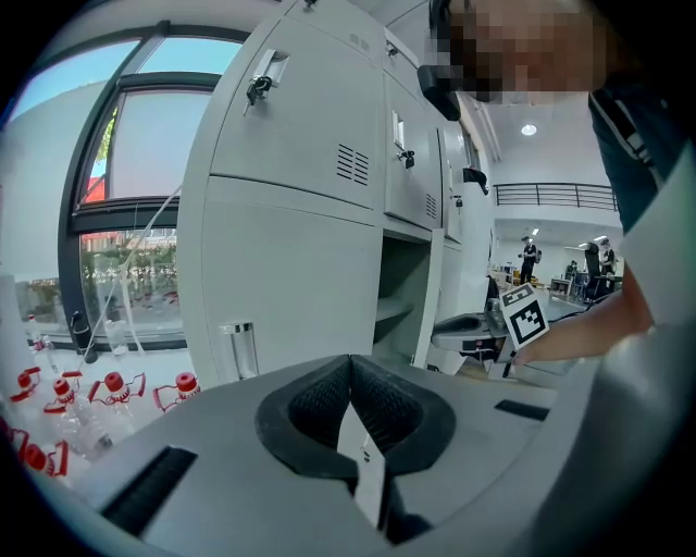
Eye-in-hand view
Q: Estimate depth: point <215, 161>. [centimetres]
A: Around 13.9 centimetres.
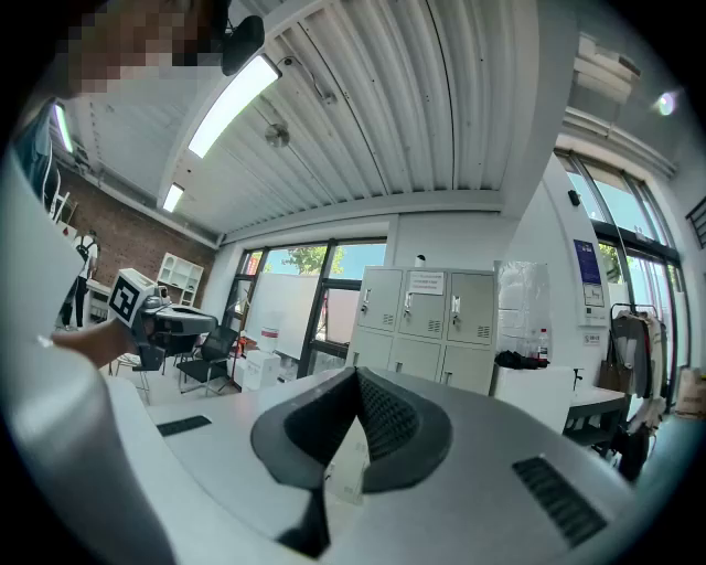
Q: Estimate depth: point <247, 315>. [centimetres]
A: Around 296.8 centimetres.
